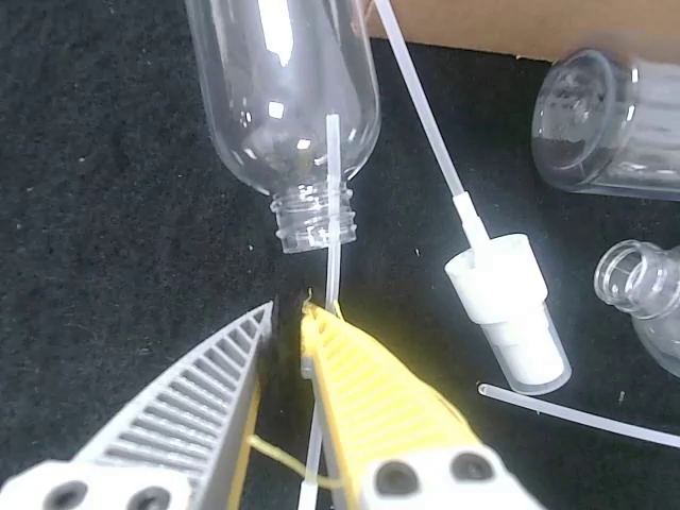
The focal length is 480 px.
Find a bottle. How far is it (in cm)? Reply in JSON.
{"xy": [284, 64], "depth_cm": 10.6}
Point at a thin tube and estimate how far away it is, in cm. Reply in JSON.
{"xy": [487, 390], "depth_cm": 14.7}
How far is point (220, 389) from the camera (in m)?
0.099
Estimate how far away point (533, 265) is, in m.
0.134
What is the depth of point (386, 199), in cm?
15.1
